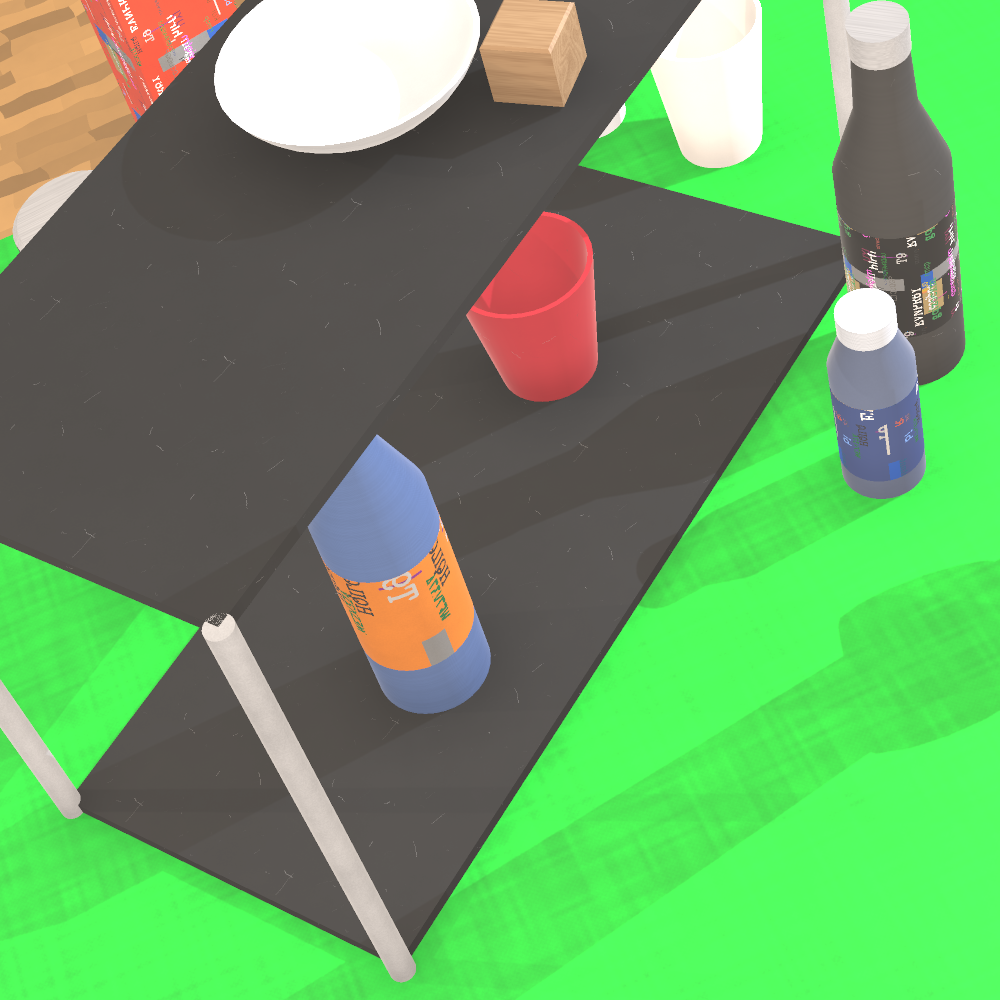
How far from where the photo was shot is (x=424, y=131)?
98.7cm

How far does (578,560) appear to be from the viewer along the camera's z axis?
1176mm

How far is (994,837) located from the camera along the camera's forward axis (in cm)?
103.5

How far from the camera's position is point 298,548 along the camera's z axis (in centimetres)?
122.2

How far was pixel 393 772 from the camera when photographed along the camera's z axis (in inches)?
44.03

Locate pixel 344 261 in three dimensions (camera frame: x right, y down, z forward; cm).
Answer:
(-6.6, -10.1, 94.6)

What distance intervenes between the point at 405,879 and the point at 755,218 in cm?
45.9

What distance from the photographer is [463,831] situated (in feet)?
3.572

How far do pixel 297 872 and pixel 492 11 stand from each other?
42.5cm

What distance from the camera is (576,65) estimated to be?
3.223 feet

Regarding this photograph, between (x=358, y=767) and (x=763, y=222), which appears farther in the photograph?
(x=763, y=222)

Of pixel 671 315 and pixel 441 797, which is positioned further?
pixel 671 315

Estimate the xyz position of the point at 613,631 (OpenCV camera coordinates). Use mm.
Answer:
(58, 68, 1144)

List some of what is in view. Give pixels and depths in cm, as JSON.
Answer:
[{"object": "cup", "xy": [716, 84], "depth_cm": 128.5}]

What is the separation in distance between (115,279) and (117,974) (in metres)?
0.350

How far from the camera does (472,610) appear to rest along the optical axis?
3.661 feet

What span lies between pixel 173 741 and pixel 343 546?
0.631 ft

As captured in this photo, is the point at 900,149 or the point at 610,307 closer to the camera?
the point at 900,149
